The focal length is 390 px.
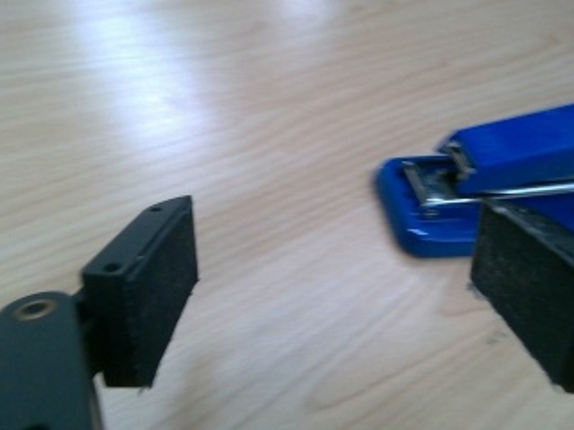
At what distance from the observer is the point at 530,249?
0.254ft

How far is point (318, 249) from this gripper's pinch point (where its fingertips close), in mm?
35

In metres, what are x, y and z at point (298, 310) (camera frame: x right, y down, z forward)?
(0.004, 0.032, 0.130)

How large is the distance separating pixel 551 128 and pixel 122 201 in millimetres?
166

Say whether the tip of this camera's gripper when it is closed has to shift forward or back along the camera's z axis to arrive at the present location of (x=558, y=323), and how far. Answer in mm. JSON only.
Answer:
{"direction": "back", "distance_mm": 42}

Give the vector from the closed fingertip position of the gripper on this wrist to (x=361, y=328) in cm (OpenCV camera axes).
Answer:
(1.2, 3.1, 1.5)

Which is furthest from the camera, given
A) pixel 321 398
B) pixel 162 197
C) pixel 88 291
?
pixel 162 197

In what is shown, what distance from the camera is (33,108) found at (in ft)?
0.611

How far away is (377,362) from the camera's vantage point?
0.121m

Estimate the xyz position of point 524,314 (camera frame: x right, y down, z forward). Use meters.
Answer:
(0.050, 0.021, 0.080)

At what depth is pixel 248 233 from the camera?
149 millimetres

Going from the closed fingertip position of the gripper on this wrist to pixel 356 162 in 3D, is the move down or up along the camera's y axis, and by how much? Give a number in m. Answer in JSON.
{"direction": "up", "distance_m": 0.032}

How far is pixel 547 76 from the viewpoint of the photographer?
263 millimetres

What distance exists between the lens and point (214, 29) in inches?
10.20

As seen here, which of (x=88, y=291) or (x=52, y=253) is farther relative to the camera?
(x=52, y=253)

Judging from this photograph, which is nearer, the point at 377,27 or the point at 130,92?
the point at 130,92

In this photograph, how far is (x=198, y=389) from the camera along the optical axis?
11.0 centimetres

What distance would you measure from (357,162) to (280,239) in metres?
0.062

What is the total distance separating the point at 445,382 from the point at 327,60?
0.657ft

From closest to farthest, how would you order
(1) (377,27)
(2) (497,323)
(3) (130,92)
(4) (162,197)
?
(2) (497,323) < (4) (162,197) < (3) (130,92) < (1) (377,27)

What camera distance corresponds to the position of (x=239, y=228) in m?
0.150

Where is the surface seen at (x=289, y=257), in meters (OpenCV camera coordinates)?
(0.001, 0.016, 0.144)

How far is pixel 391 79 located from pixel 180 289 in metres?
0.204

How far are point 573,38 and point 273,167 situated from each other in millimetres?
302

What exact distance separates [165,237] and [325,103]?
0.159m

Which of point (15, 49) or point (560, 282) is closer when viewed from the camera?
point (560, 282)

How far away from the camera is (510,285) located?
8.4cm
